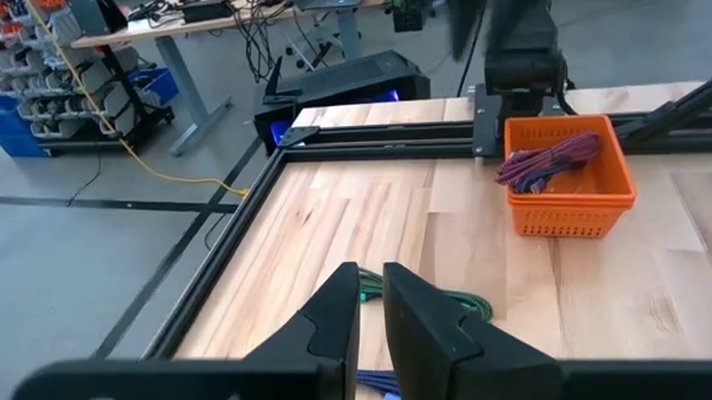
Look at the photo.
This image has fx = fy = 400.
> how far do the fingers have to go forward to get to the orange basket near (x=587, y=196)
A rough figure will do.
Around 27 centimetres to go.
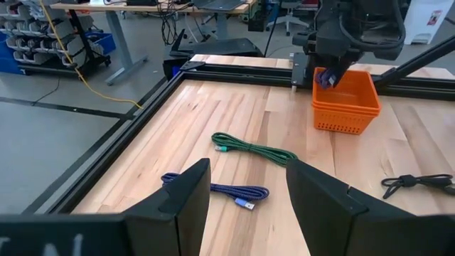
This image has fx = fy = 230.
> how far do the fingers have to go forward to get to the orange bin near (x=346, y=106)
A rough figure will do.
Around 31 centimetres to go.
